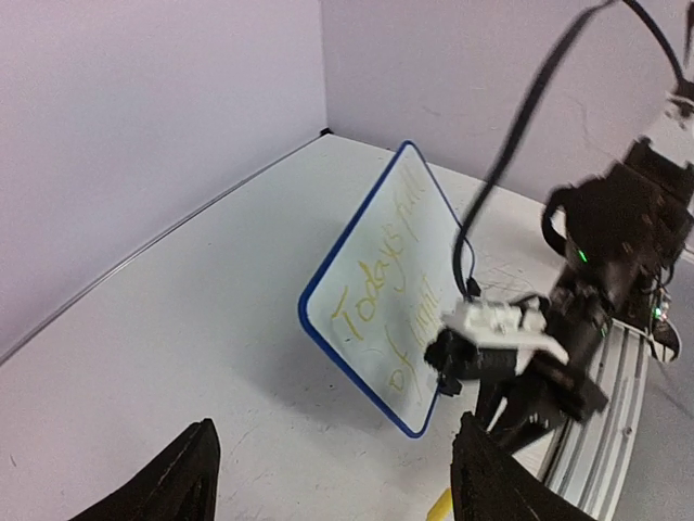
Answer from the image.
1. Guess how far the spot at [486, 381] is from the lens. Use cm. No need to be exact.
That's 19 cm.
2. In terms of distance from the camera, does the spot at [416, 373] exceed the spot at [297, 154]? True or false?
False
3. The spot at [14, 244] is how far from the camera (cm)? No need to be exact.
Somewhere near 45 cm.
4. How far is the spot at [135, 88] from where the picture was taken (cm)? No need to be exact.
53 cm or so.
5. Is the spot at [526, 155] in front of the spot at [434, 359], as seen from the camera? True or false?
False
